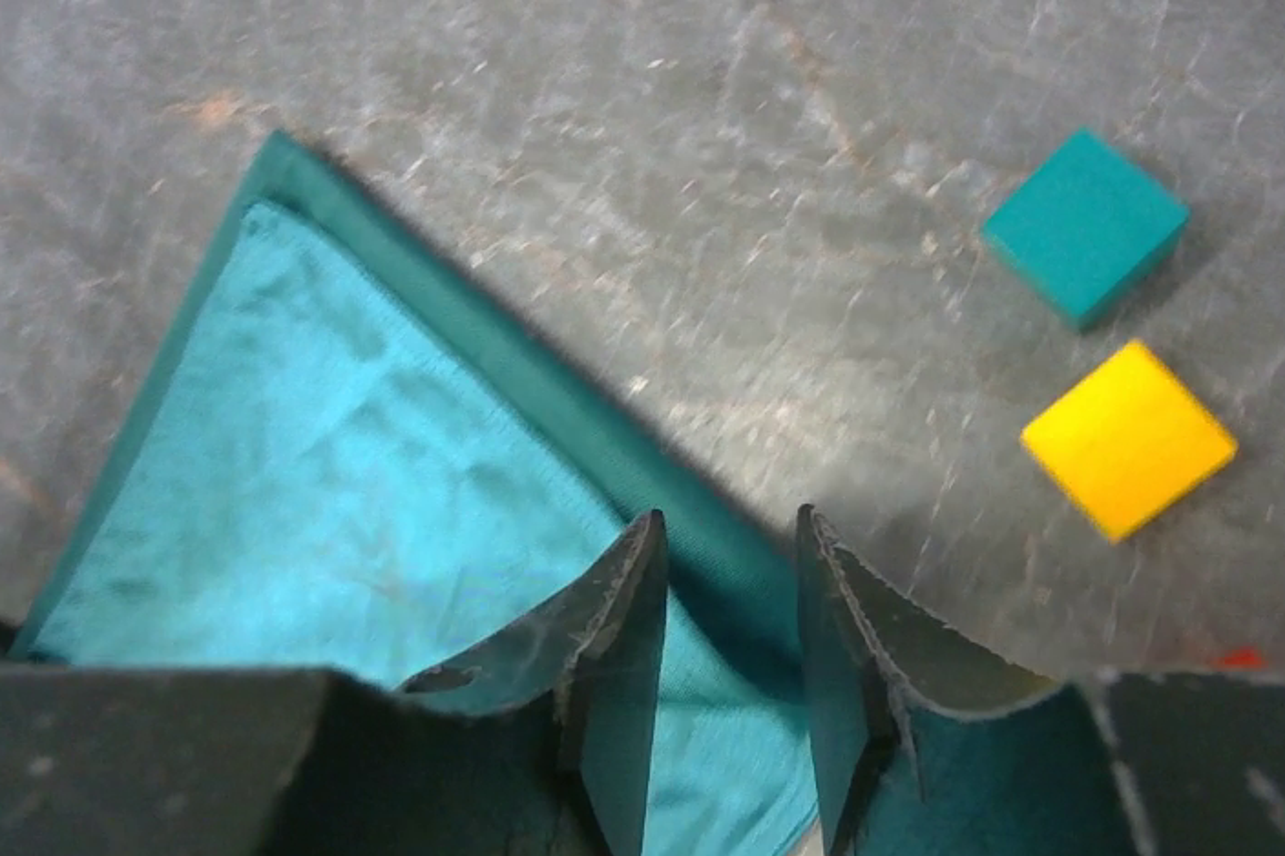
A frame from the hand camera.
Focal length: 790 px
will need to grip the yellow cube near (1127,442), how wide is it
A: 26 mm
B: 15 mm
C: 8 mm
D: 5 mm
A

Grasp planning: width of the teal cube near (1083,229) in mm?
26 mm

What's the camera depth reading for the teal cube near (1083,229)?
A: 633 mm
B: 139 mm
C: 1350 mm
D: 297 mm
B

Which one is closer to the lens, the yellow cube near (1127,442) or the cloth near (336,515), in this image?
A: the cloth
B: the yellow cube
B

